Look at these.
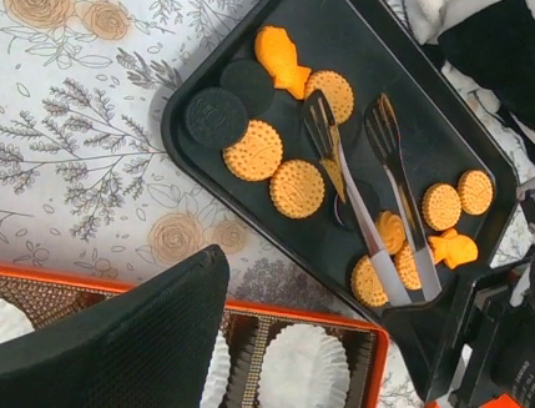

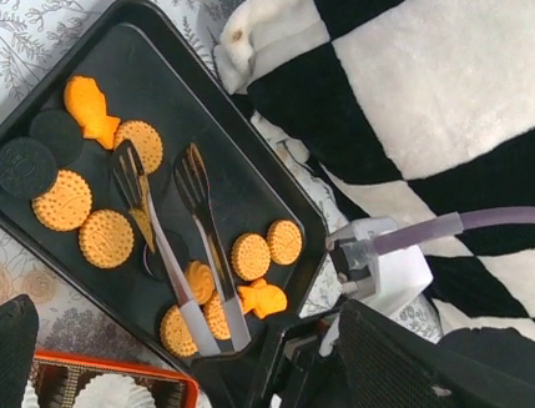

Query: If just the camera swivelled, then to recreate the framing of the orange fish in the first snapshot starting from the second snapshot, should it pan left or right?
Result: Left.
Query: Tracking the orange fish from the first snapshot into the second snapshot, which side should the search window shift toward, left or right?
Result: Left.
